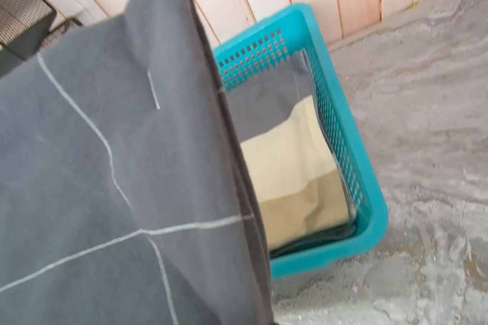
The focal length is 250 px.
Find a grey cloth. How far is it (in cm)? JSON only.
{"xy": [93, 260], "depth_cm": 10.9}
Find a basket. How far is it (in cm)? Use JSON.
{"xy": [287, 32], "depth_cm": 37.9}
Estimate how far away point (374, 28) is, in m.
0.423
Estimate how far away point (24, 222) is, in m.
0.112
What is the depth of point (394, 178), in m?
0.330
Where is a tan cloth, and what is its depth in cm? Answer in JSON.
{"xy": [295, 176], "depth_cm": 31.9}
